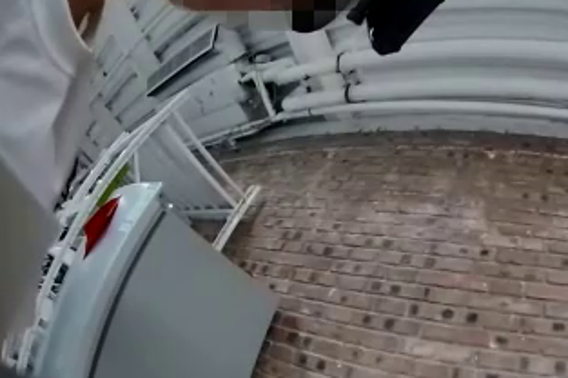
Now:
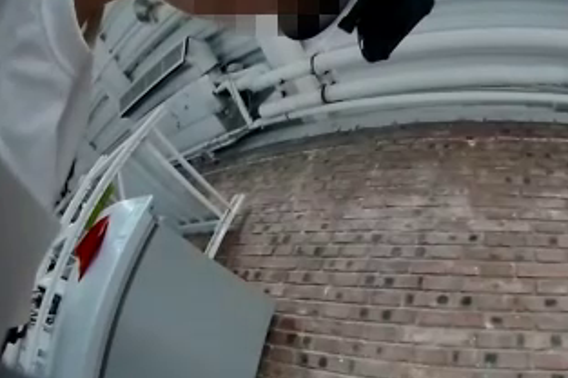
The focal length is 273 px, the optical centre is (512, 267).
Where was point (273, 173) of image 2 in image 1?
[291, 167]
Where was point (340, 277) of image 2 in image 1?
[346, 280]
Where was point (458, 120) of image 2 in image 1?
[480, 131]
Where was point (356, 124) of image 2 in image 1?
[378, 126]
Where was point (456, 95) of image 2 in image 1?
[479, 105]
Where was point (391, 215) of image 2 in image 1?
[403, 221]
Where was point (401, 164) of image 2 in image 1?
[419, 170]
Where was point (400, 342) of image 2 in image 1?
[400, 353]
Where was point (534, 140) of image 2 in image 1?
[555, 157]
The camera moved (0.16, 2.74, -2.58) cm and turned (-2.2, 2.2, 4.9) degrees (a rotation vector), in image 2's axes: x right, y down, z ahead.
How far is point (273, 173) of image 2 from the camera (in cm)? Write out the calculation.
Match in image 1: (291, 167)
Lens distortion: too large to triangulate
Depth ≈ 121.2 cm
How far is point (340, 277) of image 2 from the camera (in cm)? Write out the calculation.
Match in image 1: (346, 280)
Lens distortion: too large to triangulate
Depth ≈ 90.9 cm
